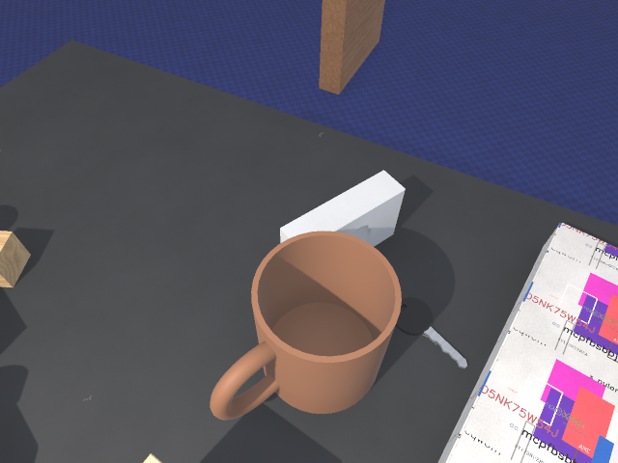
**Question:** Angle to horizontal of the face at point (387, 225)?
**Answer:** 90°.

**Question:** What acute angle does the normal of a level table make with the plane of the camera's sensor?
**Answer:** 53°.

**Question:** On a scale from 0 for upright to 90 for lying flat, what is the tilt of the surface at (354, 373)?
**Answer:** 0°.

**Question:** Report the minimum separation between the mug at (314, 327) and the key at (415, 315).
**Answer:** 1.6 centimetres.

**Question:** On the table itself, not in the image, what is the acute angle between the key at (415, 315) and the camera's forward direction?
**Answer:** 32°.

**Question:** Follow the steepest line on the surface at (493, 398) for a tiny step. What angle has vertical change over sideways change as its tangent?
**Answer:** 0°.

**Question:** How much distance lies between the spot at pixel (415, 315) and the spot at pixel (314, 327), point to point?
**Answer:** 6.7 centimetres.

